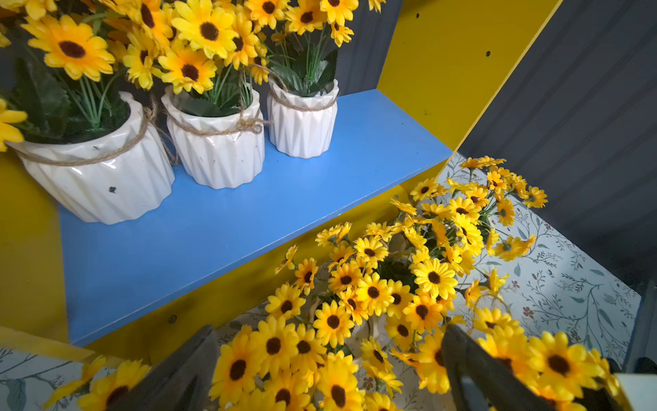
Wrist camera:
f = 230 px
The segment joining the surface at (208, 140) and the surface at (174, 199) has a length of seven centimetres.
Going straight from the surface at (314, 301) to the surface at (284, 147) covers eighteen centimetres.
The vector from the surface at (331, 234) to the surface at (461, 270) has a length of fifteen centimetres.
